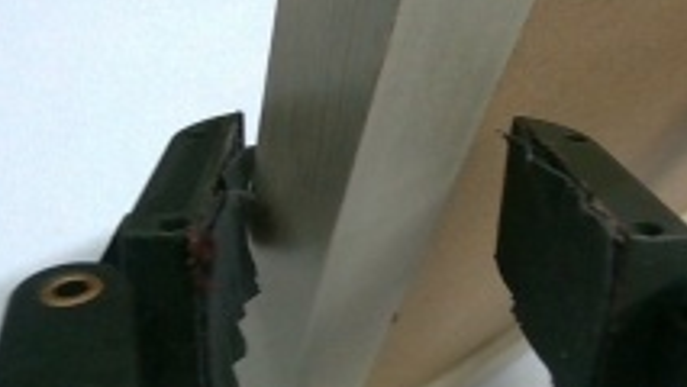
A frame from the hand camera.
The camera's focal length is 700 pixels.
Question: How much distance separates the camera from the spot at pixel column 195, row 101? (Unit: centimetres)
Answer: 29.3

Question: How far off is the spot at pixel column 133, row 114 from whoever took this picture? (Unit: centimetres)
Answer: 28.2

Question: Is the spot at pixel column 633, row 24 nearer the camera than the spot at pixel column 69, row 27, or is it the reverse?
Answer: spot at pixel column 633, row 24

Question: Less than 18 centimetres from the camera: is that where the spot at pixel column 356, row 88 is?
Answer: yes

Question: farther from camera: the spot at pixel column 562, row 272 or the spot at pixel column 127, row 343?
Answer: spot at pixel column 562, row 272

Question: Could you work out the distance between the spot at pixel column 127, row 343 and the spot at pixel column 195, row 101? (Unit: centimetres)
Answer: 24.2

